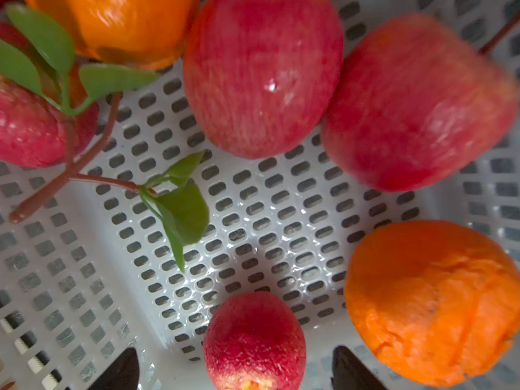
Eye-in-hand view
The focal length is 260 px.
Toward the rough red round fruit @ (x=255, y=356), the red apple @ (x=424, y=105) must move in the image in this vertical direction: down.
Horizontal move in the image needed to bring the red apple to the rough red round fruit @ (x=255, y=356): left.
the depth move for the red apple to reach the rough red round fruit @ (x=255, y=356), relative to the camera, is farther
